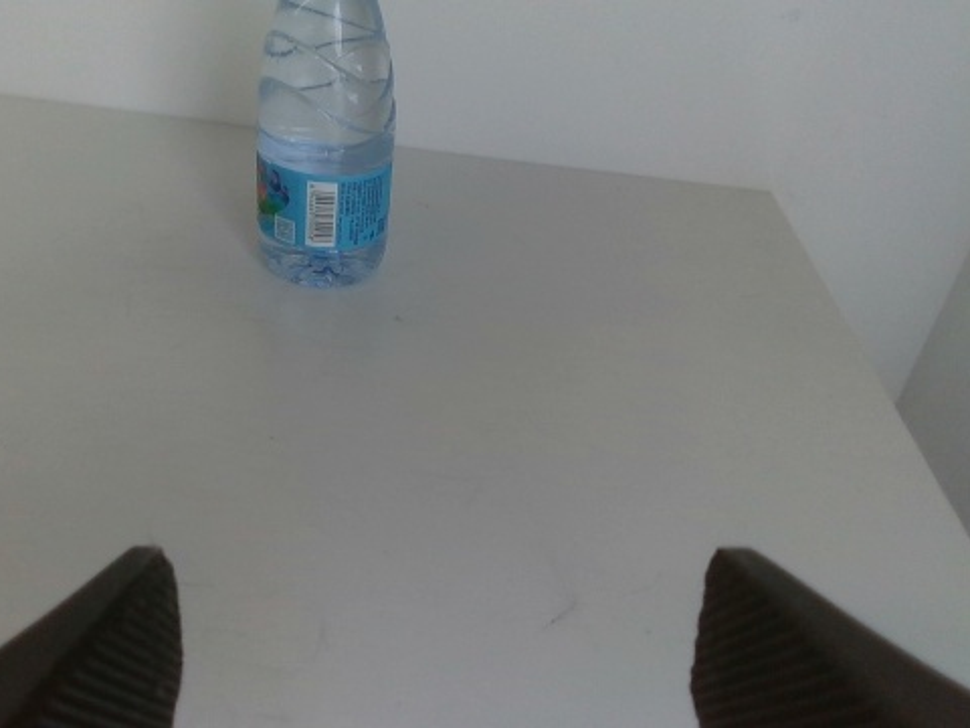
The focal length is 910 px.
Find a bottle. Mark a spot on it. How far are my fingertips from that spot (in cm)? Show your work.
Where the fingertips would meet: pixel (439, 615), depth ≈ 11.9 cm
Bottle: pixel (326, 112), depth ≈ 39.7 cm
Ahead = object depth − fingertip depth = 39.7 − 11.9 = 27.8 cm
Right of the fingertips ≈ -3.2 cm
Down from the fingertips ≈ -14.3 cm
Distance = √(ahead² + right² + down²) = √(27.8² + (-3.2)² + (-14.3)²) = 31.4 cm
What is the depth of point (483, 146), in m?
0.606
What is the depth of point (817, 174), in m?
0.590
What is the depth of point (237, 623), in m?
0.279
